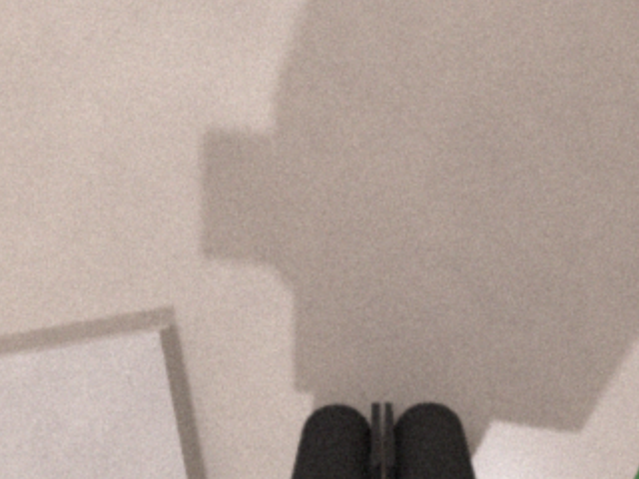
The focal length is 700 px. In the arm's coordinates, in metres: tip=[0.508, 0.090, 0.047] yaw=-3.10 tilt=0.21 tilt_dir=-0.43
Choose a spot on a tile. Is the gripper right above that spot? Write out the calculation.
Tile: at (42, 448)
Where the gripper would land: (386, 444)
Error right in the picture ≈ -0.065 m
Error up in the picture ≈ -0.002 m
Picture right, in the arm's axes = (cos(yaw), sin(yaw)) = (cos(-3.10), sin(-3.10)) = (-0.999, -0.042)
Picture up, in the arm's axes = (-sin(yaw), cos(yaw)) = (0.042, -0.999)
Move = error right * picture right + error up * picture up = -0.065 * (-0.999, -0.042) + (-0.002) * (0.042, -0.999) = (0.065, 0.005) m
New position = tip + move = (0.508, 0.090) + (0.065, 0.005) = (0.573, 0.095) m
Distance to move = sqrt(0.065^2 + 0.005^2) = 0.065 m
Lined up (within 0.02 m)? 0.065 >= 0.02, so no
